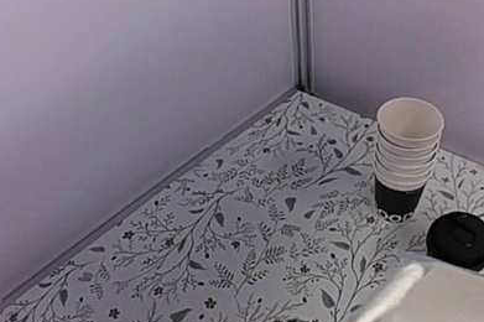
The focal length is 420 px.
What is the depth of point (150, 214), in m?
0.68
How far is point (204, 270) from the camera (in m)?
0.59
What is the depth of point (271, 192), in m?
0.71
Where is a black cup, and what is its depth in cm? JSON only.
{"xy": [395, 204], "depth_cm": 59.5}
